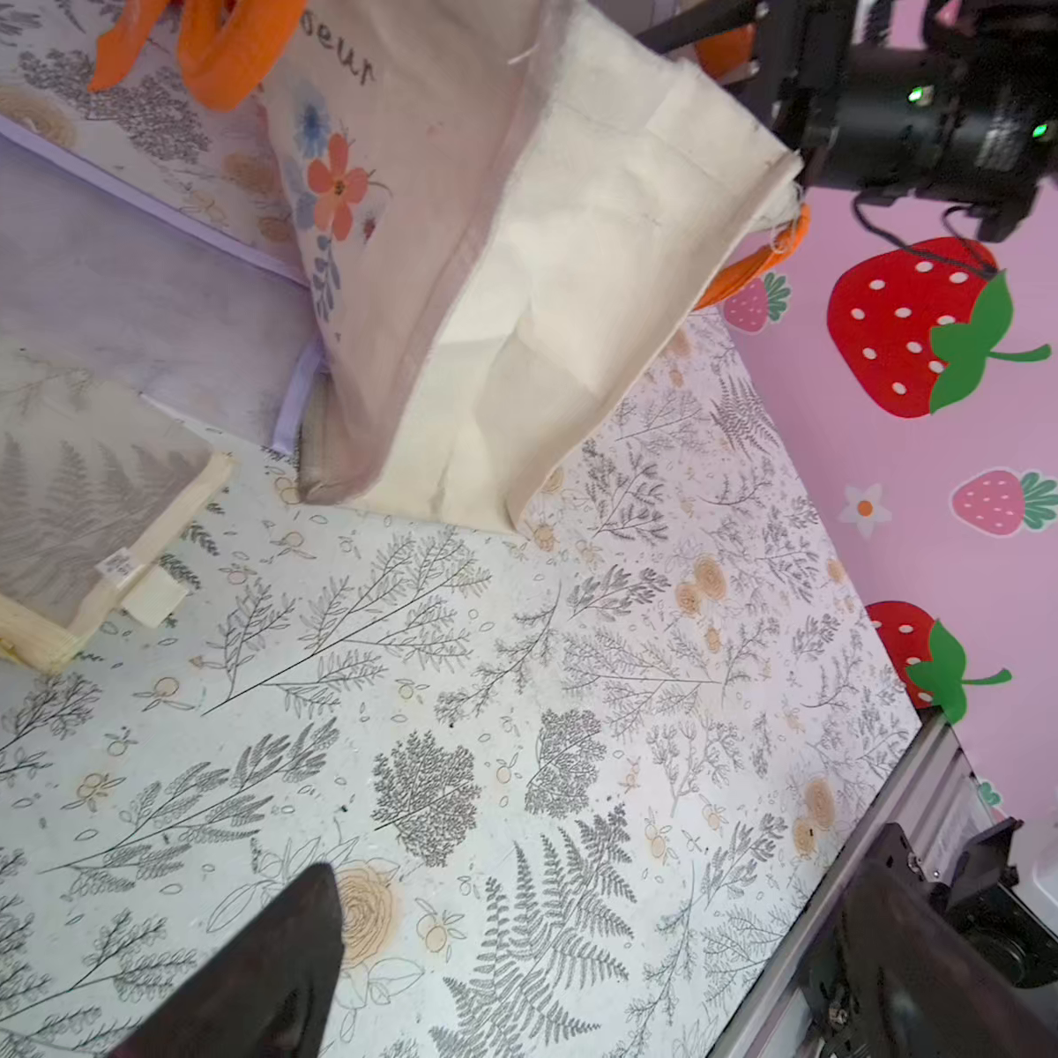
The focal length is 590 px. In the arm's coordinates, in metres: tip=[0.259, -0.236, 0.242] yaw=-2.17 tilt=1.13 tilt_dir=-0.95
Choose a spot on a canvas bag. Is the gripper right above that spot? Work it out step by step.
Canvas bag: at (555, 274)
Where the gripper would land: (287, 916)
Gap right in the image: about 0.015 m
Gap up in the image: about 0.221 m
Image right, in the arm's axes = (cos(yaw), sin(yaw)) = (cos(-2.17), sin(-2.17)) = (-0.564, -0.826)
Image up, in the arm's axes = (-sin(yaw), cos(yaw)) = (0.826, -0.564)
Move = gap right * image right + gap up * image up = 0.015 * (-0.564, -0.826) + 0.221 * (0.826, -0.564) = (0.174, -0.137) m
Goal = tip + move = (0.259, -0.236) + (0.174, -0.137) = (0.433, -0.373) m
Distance to move = sqrt(0.174^2 + (-0.137)^2) = 0.221 m
Lined up (within 0.02 m)? 0.221 >= 0.02, so no
